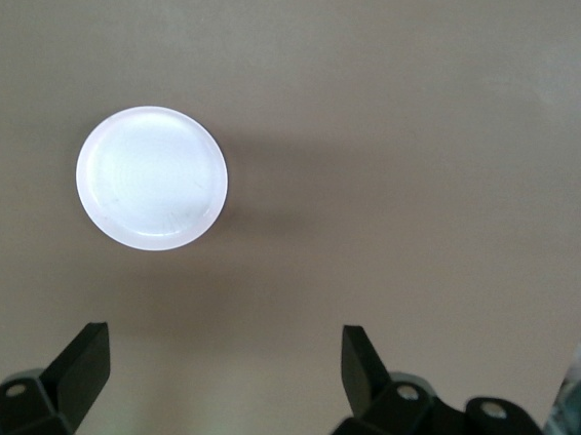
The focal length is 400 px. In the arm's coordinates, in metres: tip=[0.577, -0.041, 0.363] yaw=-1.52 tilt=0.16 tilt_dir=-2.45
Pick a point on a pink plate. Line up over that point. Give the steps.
Pink plate: pixel (152, 176)
Going straight down, the gripper lands at: (216, 169)
Offset right in the image ~ -0.083 m
Offset up in the image ~ -0.009 m
Image right, in the arm's axes = (cos(yaw), sin(yaw)) = (cos(-1.52), sin(-1.52)) = (0.051, -0.999)
Image up, in the arm's axes = (-sin(yaw), cos(yaw)) = (0.999, 0.051)
Move = offset right * image right + offset up * image up = -0.083 * (0.051, -0.999) + (-0.009) * (0.999, 0.051) = (-0.013, 0.082) m
Goal = tip + move = (0.577, -0.041) + (-0.013, 0.082) = (0.564, 0.041) m
Length of the move = sqrt((-0.013)**2 + 0.082**2) = 0.083 m
Lined up before the move (within 0.02 m)? 0.083 >= 0.02, so no
